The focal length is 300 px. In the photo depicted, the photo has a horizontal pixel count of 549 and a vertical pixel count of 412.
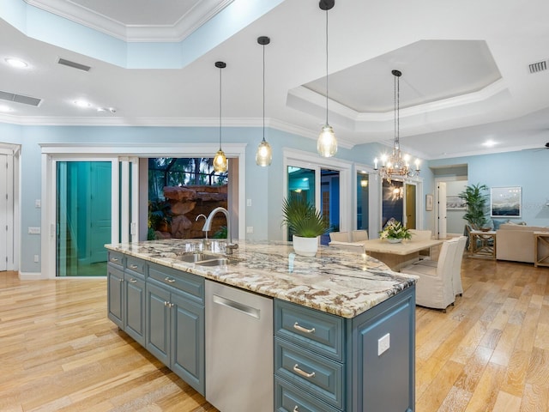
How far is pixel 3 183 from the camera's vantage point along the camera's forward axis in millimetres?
5703

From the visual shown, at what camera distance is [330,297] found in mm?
1338

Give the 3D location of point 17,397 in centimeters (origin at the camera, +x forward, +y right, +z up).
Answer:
(204, -176, -132)

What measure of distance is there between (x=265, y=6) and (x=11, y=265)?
22.1 feet

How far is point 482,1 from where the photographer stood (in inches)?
79.0

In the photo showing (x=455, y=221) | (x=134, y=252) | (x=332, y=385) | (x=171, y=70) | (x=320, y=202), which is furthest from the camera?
(x=455, y=221)

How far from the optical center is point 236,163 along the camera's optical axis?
6602 millimetres

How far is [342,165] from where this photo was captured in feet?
20.2

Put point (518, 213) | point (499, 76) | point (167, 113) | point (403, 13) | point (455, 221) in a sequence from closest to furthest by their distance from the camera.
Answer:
1. point (403, 13)
2. point (499, 76)
3. point (167, 113)
4. point (518, 213)
5. point (455, 221)

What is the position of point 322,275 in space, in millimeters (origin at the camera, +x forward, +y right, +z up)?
(1791, 287, -417)

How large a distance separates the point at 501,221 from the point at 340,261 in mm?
8449

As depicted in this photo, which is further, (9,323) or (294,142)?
(294,142)

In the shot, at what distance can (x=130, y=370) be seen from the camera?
2365 millimetres

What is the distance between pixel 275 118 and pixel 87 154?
317 cm

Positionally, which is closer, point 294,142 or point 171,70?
point 171,70

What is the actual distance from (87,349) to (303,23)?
10.9ft

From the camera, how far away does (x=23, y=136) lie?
4.91 m

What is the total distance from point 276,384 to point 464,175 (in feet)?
35.5

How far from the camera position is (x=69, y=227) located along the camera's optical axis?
16.5ft

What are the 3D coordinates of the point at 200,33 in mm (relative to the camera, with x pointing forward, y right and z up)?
(2734, -684, 1593)

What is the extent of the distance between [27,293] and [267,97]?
172 inches

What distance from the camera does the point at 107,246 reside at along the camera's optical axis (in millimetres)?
3059

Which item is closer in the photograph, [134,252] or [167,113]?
[134,252]
